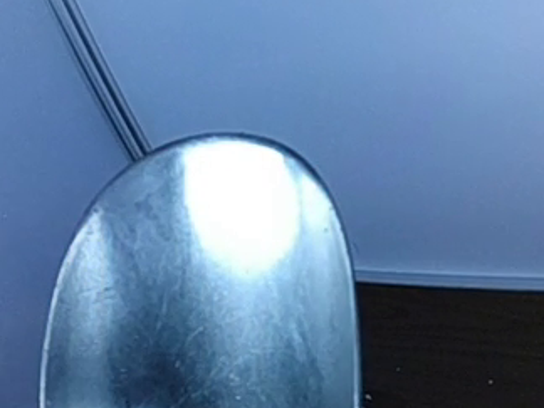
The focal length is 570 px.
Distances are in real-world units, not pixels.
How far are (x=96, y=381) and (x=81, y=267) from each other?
26 mm

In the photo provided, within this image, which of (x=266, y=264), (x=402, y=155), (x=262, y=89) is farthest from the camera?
(x=262, y=89)

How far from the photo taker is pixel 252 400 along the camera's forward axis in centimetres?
11.6

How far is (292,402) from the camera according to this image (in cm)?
11.2

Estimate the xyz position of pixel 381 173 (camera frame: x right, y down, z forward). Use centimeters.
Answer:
(13.2, -3.6, 67.7)

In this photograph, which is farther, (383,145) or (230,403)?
(383,145)

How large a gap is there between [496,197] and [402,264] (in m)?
0.19

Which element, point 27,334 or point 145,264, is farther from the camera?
point 27,334

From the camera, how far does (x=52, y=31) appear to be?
2.508ft

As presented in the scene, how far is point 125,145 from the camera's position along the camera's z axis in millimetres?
870

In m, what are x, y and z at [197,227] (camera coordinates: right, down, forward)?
(-0.015, 0.005, 0.114)

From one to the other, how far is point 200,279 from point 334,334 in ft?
0.10

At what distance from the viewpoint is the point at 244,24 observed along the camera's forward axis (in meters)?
0.64

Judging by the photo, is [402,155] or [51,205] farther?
[51,205]

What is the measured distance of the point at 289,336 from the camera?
11.1 centimetres

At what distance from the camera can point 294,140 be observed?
0.72 meters

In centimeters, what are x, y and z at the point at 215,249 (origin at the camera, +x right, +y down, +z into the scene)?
(-1.1, 0.9, 11.4)

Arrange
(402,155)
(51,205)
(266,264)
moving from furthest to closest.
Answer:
(51,205), (402,155), (266,264)

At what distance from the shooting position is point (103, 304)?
4.80 inches

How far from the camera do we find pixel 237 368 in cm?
11.7

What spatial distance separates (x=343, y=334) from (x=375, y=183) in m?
0.61

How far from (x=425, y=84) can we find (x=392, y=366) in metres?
0.32

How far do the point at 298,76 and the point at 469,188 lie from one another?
0.24 metres
